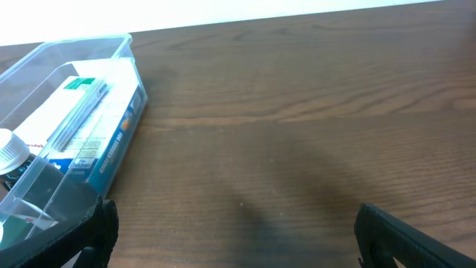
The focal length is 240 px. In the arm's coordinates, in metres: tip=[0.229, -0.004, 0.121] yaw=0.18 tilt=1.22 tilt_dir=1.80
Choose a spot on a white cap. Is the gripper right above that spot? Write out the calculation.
White cap: pixel (13, 148)
Spot straight below the gripper: below the picture
Offset right in the picture ~ -0.163 m
Offset up in the picture ~ 0.070 m
Picture right, in the arm's axes = (cos(yaw), sin(yaw)) = (cos(0.18), sin(0.18)) = (0.984, 0.179)
Picture up, in the arm's axes = (-sin(yaw), cos(yaw)) = (-0.179, 0.984)
Move = offset right * picture right + offset up * picture up = -0.163 * (0.984, 0.179) + 0.070 * (-0.179, 0.984) = (-0.173, 0.040) m
Goal = tip + move = (0.229, -0.004) + (-0.173, 0.040) = (0.056, 0.036) m
Distance to move = sqrt((-0.173)**2 + 0.040**2) = 0.178 m
Lined up (within 0.02 m)? 0.178 >= 0.02, so no
